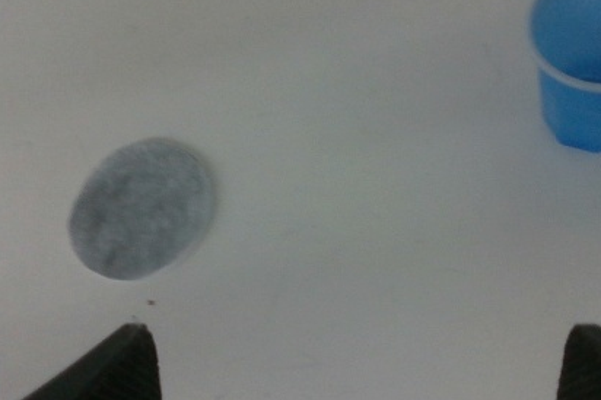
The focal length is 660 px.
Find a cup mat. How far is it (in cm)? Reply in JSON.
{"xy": [142, 208], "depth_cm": 39.3}
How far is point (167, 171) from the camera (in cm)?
40.0
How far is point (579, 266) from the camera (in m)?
0.320
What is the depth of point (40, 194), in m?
0.420
